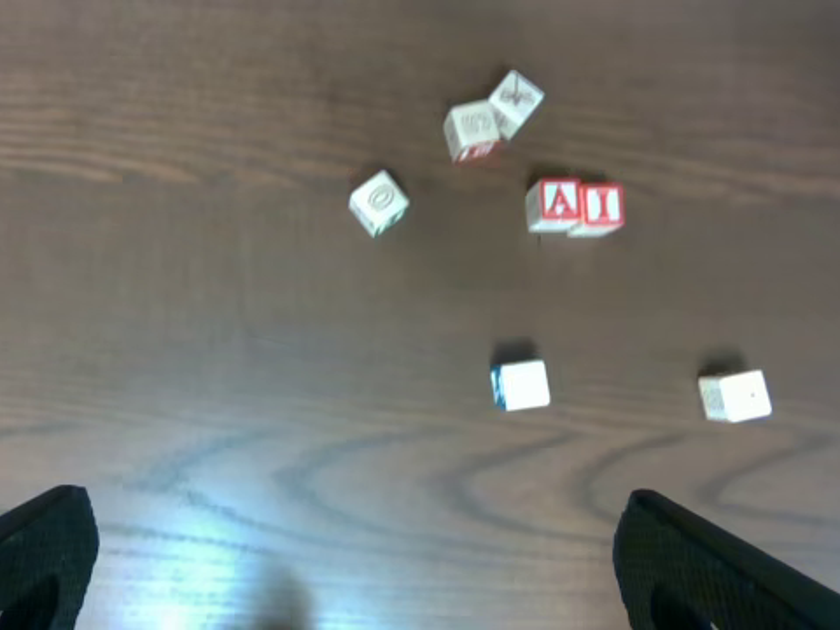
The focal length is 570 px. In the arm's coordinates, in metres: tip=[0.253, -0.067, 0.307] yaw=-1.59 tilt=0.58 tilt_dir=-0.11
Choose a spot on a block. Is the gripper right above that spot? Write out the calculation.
Block: pixel (378, 202)
Spot straight below the gripper: (322, 416)
Gap right in the picture ≈ 0.036 m
Gap up in the picture ≈ 0.150 m
Picture right, in the arm's axes = (cos(yaw), sin(yaw)) = (cos(-1.59), sin(-1.59)) = (-0.019, -1.000)
Picture up, in the arm's axes = (-sin(yaw), cos(yaw)) = (1.000, -0.019)
Move = gap right · picture right + gap up · picture up = 0.036 · (-0.019, -1.000) + 0.150 · (1.000, -0.019) = (0.149, -0.039) m
Goal = tip + move = (0.253, -0.067) + (0.149, -0.039) = (0.402, -0.106) m
Distance to move = √(0.149² + (-0.039)²) = 0.154 m
Lined up (within 0.02 m)? 0.154 ≥ 0.02, so no
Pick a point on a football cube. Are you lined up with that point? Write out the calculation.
Football cube: pixel (518, 378)
Spot straight below the gripper: (322, 416)
Gap right in the picture ≈ 0.132 m
Gap up in the picture ≈ 0.029 m
Picture right, in the arm's axes = (cos(yaw), sin(yaw)) = (cos(-1.59), sin(-1.59)) = (-0.019, -1.000)
Picture up, in the arm's axes = (-sin(yaw), cos(yaw)) = (1.000, -0.019)
Move = gap right · picture right + gap up · picture up = 0.132 · (-0.019, -1.000) + 0.029 · (1.000, -0.019) = (0.026, -0.133) m
Goal = tip + move = (0.253, -0.067) + (0.026, -0.133) = (0.279, -0.200) m
Distance to move = √(0.026² + (-0.133)²) = 0.136 m
Lined up (within 0.02 m)? 0.136 ≥ 0.02, so no
